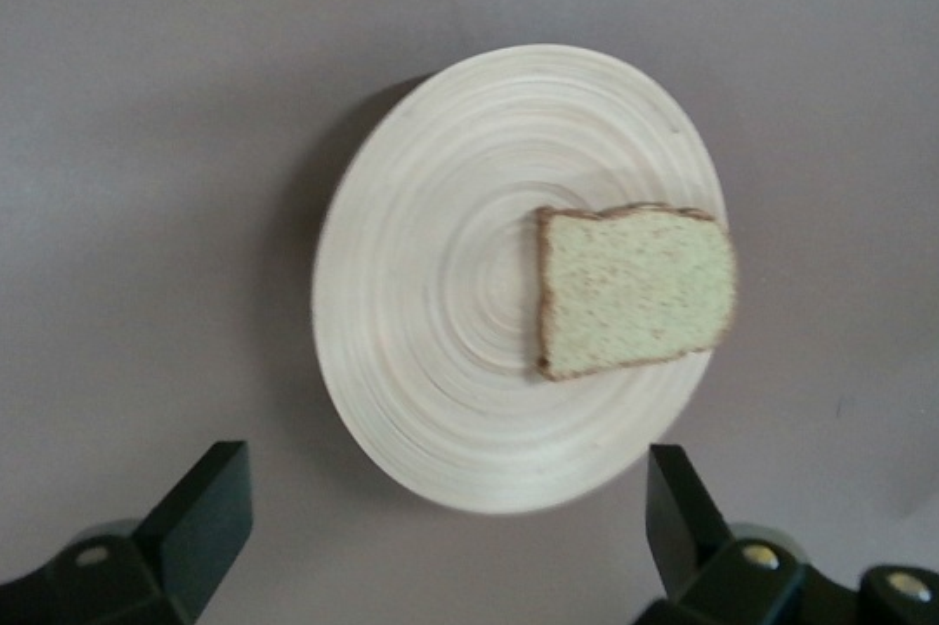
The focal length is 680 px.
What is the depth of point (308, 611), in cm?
42.5
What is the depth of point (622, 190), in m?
0.47
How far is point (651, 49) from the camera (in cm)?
49.7
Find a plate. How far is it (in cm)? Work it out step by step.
Location: (426, 287)
Edge pixels: (486, 513), (545, 46)
Span in the image = sqrt((545 - 486)^2 + (513 - 46)^2) = 471 px
Actual span: about 30.0 cm
Depth = focal length * actual span / span in the image = 680 * 30.0 / 471 = 43.3 cm
